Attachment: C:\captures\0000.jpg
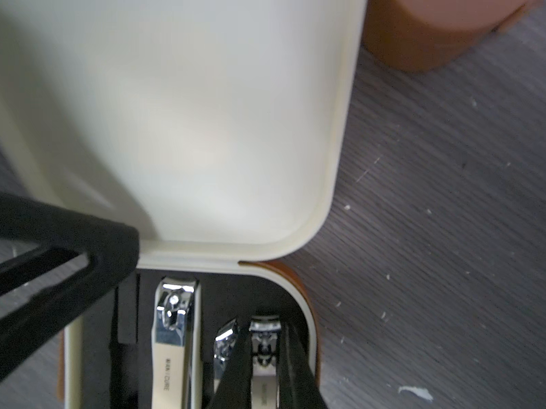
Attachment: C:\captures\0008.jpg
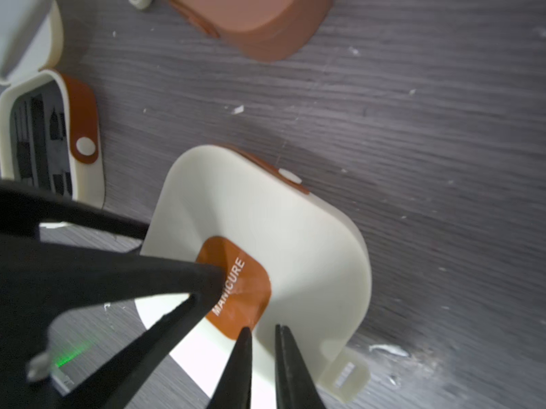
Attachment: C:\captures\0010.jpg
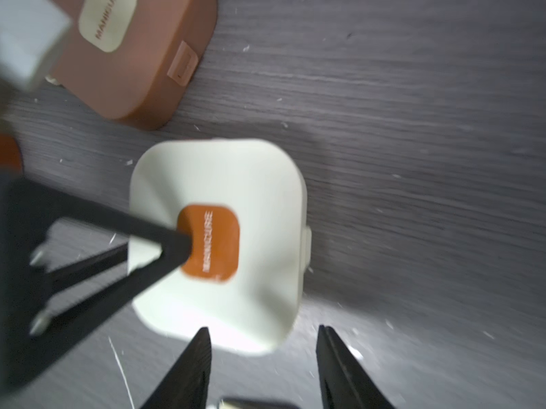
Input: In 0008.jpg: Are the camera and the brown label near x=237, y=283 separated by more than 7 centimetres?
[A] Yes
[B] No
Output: [A] Yes
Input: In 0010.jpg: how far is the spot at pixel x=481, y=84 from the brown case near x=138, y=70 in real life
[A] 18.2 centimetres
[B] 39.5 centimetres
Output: [A] 18.2 centimetres
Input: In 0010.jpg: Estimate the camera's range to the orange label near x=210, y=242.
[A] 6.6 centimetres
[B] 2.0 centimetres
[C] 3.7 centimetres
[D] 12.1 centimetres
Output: [D] 12.1 centimetres
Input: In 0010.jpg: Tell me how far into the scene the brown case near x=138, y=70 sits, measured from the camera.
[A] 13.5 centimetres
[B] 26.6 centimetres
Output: [A] 13.5 centimetres
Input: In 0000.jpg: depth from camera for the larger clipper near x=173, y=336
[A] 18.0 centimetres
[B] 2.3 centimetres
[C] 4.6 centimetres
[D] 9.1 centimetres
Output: [D] 9.1 centimetres
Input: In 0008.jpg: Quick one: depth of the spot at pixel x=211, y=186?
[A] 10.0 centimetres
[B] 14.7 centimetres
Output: [A] 10.0 centimetres
